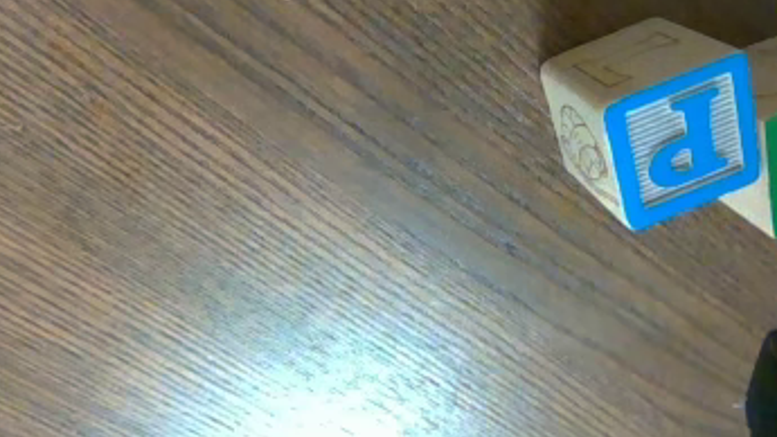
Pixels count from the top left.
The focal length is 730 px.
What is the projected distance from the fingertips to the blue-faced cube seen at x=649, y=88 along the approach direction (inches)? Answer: Approx. 2.2 inches.
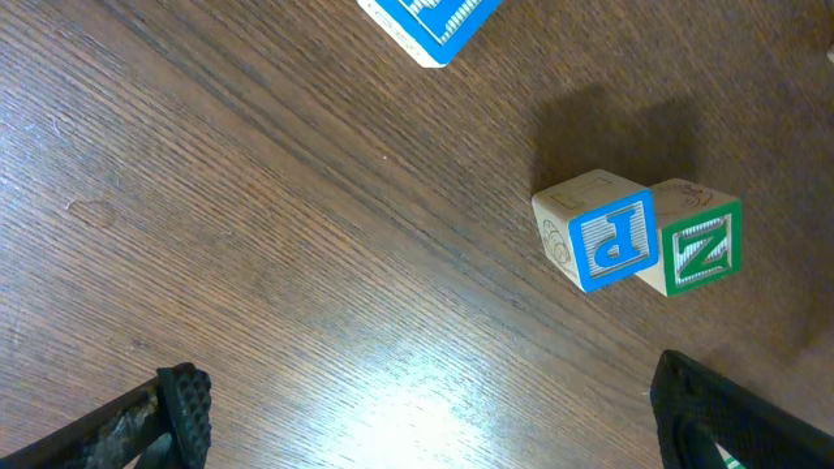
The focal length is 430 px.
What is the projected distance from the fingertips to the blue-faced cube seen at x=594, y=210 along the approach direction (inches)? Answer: Approx. 2.2 inches.
